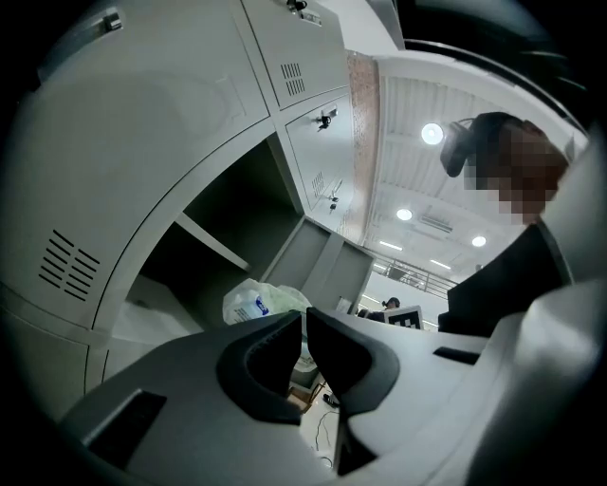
does the point at [397, 280] exceed 8 m in distance from the camera
=> No.
Find the depth of the packet at [254, 302]. I need it in metres.
=> 0.16
Find the distance between the point at [391, 192] and the camera. I need it in metres.
=> 4.10
Distance from the point at [395, 191] to the packet at [254, 302], in metres?
=> 5.15
Estimate the distance from the camera to the point at [268, 310]. I need it in metres.
=> 0.17
